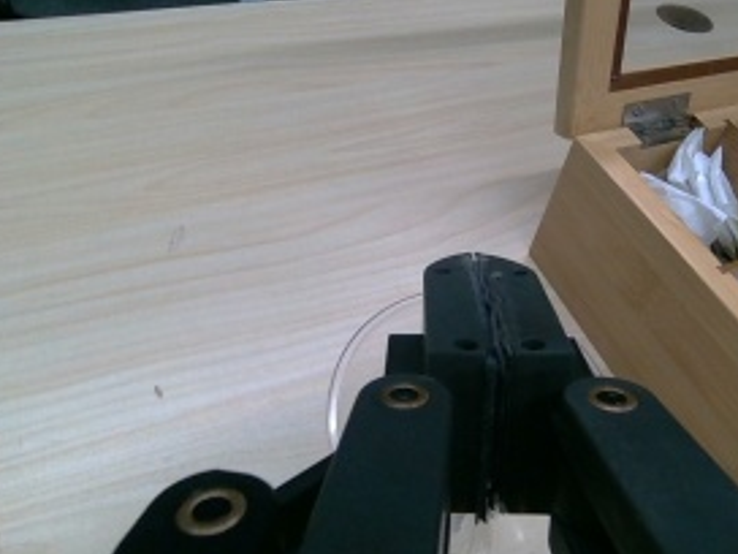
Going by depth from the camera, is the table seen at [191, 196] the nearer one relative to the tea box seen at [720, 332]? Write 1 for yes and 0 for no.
0

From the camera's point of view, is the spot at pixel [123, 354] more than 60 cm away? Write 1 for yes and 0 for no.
0

